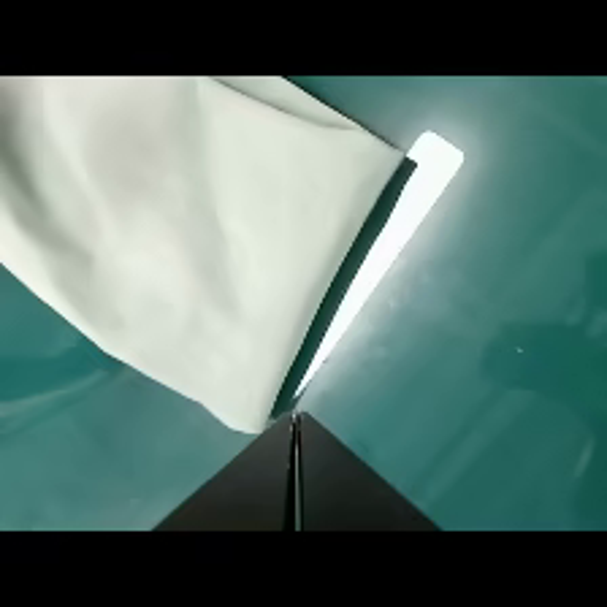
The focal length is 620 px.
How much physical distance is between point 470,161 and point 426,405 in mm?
131

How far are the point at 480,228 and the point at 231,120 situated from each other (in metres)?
0.150

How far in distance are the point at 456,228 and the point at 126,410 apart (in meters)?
0.256

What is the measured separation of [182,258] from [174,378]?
0.249ft

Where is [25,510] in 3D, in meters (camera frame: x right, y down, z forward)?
(-0.193, 0.141, 0.505)

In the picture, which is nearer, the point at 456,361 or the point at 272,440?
the point at 272,440

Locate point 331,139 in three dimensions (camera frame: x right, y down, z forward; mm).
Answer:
(36, -105, 329)

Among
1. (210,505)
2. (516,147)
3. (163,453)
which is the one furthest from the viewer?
(163,453)

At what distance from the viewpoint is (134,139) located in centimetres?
37.5

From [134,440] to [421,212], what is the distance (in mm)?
251

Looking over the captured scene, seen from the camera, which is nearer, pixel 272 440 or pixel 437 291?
pixel 272 440

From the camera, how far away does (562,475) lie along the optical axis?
31.7cm

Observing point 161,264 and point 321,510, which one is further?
point 161,264

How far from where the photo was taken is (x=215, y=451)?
0.412 m

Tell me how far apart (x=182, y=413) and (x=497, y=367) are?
0.203m

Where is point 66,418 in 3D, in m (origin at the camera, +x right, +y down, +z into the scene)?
(-0.150, 0.062, 0.471)

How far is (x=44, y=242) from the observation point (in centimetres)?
39.2

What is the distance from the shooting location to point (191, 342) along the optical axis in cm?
38.0

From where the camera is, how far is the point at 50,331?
1.529 feet

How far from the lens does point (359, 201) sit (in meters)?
0.327

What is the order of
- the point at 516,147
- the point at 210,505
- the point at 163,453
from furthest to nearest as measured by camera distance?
1. the point at 163,453
2. the point at 516,147
3. the point at 210,505

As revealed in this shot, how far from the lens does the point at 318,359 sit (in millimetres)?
371

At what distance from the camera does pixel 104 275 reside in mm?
394
